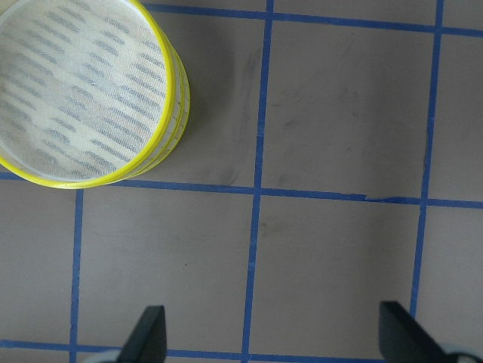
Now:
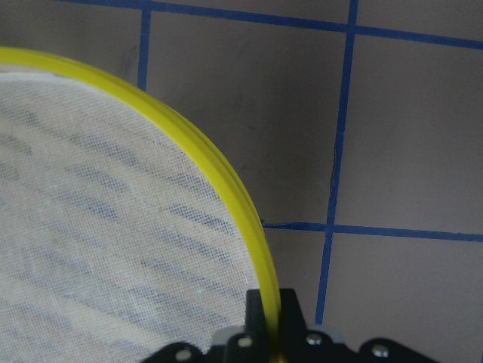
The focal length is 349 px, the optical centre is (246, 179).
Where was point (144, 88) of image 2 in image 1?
[266, 84]
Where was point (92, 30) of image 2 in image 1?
[224, 38]
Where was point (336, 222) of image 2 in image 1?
[429, 196]
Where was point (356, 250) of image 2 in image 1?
[447, 221]
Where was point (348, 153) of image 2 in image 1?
[438, 136]
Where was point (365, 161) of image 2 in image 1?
[453, 142]
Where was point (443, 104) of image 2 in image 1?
out of view
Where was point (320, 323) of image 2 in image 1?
[416, 287]
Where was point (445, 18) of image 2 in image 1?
out of view
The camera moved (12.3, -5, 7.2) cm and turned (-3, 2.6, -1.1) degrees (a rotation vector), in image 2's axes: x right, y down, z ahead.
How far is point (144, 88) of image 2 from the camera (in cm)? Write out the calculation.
Same point in image 1: (266, 84)
Lens distortion: small
Corrected for the turn = (266, 84) rotated by (3, -2.6, 1.1) degrees = (252, 65)
Parallax in x = 252 − 144 = 108 px
Pixels from centre = 252 − 246 = 6 px
Depth = (focal length × move right − pixels from centre × move ahead) / parallax = (349 × 12.3 − 6 × 7.2) / 108 = (4292.7 − 43.2) / 108 = 4249.5 / 108 = 39.3 cm
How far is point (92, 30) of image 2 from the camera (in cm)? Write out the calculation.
Same point in image 1: (224, 38)
Lens distortion: small
Corrected for the turn = (224, 38) rotated by (3, -2.6, 1.1) degrees = (210, 15)
Parallax in x = 210 − 92 = 118 px
Pixels from centre = 210 − 246 = -36 px
Depth = (focal length × move right − pixels from centre × move ahead) / parallax = (349 × 12.3 − (-36) × 7.2) / 118 = (4292.7 − (-259.2)) / 118 = 4551.9 / 118 = 38.6 cm
